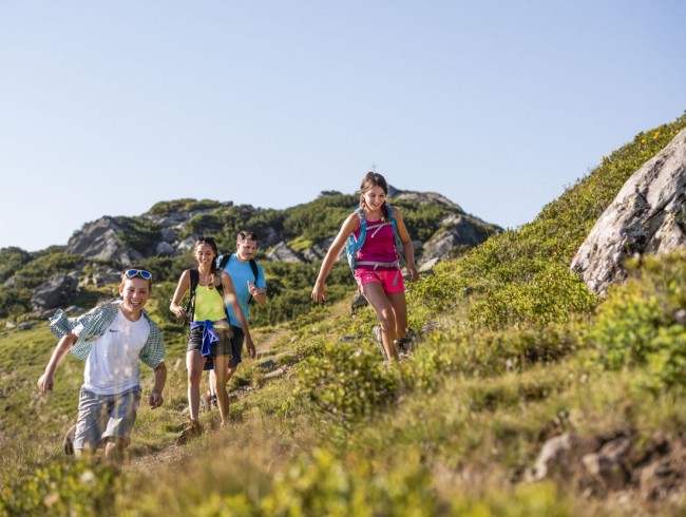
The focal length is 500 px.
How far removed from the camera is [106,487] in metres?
3.31

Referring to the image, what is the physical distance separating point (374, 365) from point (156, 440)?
555 centimetres

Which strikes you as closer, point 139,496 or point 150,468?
point 139,496

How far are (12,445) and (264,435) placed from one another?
597 centimetres

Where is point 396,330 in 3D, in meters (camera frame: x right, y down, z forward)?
(0.65, 0.88, 6.12)

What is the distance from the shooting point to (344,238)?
6.00m

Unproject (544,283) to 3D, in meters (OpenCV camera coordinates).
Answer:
(2.95, 0.36, 7.38)

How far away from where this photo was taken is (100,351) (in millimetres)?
5047

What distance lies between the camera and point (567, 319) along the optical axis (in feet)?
17.8

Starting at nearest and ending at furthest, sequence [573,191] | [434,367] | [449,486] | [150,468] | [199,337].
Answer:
1. [449,486]
2. [434,367]
3. [150,468]
4. [199,337]
5. [573,191]

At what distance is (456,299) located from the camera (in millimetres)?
10273

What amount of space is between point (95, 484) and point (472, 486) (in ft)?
7.81

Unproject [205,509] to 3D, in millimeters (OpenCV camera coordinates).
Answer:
(-598, 1088, 2186)

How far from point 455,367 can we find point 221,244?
43622 mm

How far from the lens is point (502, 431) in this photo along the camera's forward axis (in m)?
3.17

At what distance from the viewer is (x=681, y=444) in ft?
8.82

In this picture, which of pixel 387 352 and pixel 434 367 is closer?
pixel 434 367

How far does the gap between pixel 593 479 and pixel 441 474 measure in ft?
2.67

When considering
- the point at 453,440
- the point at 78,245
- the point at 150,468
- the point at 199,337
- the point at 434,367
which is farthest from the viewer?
the point at 78,245

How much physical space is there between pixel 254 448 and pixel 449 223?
37815 mm

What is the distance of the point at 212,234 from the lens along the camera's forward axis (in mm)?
52219

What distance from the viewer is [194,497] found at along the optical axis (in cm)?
259

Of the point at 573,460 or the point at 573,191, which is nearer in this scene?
the point at 573,460
